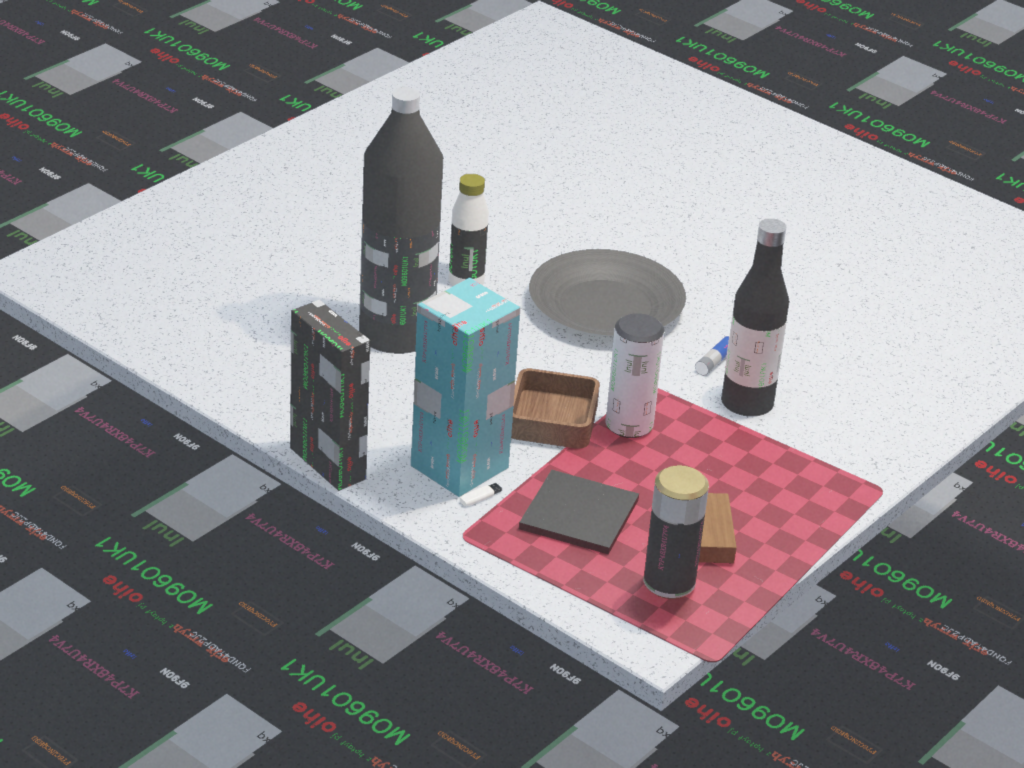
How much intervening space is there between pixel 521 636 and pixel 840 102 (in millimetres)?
1791

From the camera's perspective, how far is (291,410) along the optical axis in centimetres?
255.5

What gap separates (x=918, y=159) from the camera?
4709 mm

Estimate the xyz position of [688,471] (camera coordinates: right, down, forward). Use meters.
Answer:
(0.173, 0.086, 2.370)

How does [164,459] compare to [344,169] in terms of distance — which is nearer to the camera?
[344,169]

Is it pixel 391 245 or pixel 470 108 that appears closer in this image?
pixel 391 245

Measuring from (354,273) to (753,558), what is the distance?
66.6 cm

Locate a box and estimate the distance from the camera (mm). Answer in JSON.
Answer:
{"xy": [464, 386], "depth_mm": 2452}

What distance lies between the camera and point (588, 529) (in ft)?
8.15

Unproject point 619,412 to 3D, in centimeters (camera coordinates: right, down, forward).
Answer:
(11.7, 3.1, 261.5)

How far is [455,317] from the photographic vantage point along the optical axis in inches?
95.94

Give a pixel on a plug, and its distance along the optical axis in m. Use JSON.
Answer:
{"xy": [480, 494], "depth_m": 2.528}

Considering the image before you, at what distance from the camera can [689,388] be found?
2722 millimetres

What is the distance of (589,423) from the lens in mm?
2603

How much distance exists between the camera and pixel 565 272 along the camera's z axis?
2881 mm

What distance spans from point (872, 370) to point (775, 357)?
17.8cm

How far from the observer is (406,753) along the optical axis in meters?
3.29

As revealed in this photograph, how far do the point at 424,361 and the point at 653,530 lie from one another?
302mm

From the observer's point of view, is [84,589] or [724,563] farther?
[84,589]
